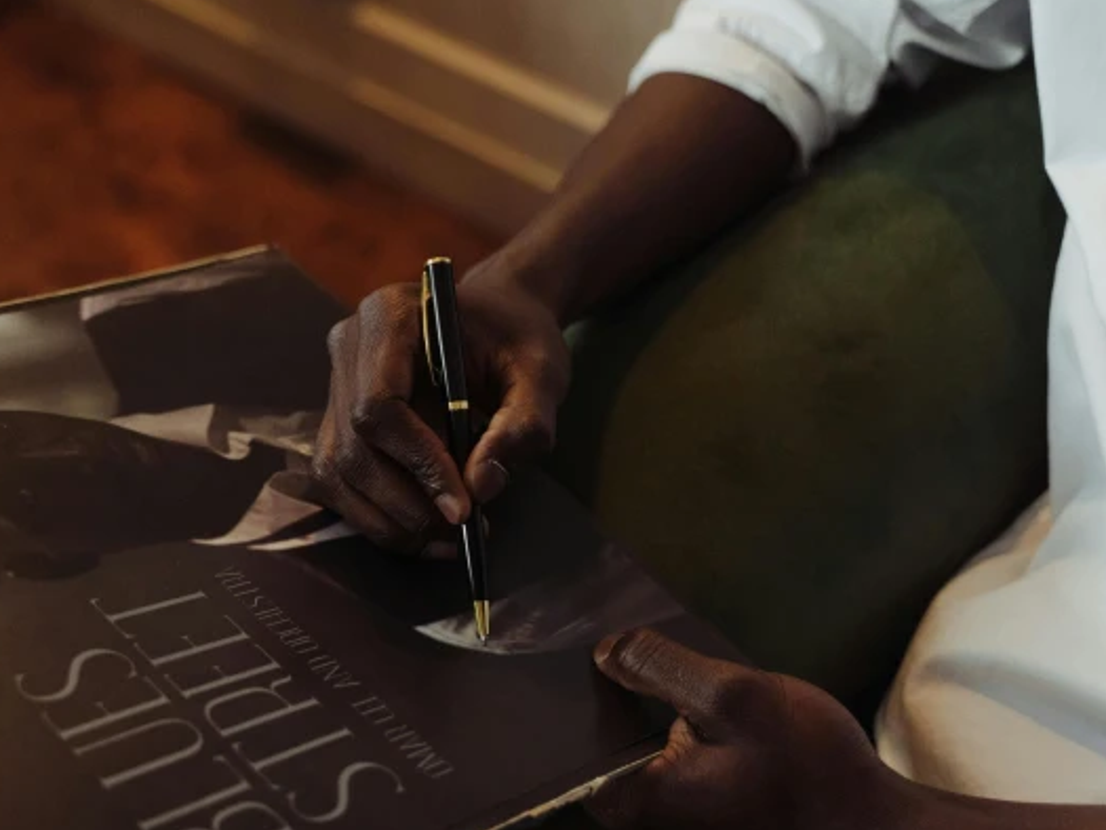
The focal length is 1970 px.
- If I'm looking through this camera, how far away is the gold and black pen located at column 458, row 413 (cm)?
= 68.7
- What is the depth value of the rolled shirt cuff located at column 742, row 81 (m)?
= 0.813
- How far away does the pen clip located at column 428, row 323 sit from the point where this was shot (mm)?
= 689
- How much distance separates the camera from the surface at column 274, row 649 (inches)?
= 24.6
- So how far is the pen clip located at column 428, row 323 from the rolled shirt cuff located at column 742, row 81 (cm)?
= 21.4
